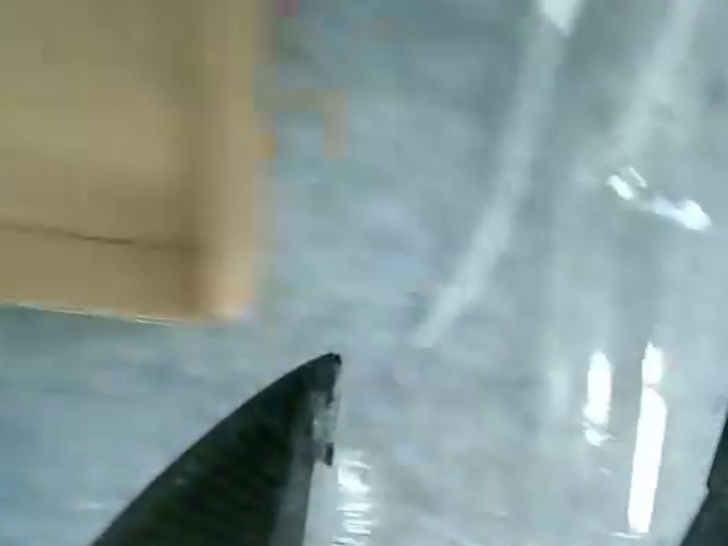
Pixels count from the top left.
**Work out whether pixel column 177, row 409 or pixel column 19, row 46 is the more distant one.
A) pixel column 177, row 409
B) pixel column 19, row 46**
A

**Need depth of pixel column 240, row 103 from the camera.
A) 17.8 centimetres
B) 10.0 centimetres**
A

**Looking at this photo, is pixel column 180, row 100 or pixel column 200, row 376 farther from where the picture was taken?
A) pixel column 180, row 100
B) pixel column 200, row 376**
B

**Looking at this photo, what's the depth of pixel column 384, row 12?
A) 16.9 centimetres
B) 34.8 centimetres**
A

**What's the camera depth reading for pixel column 625, row 314?
A) 32.3 centimetres
B) 19.4 centimetres**
B

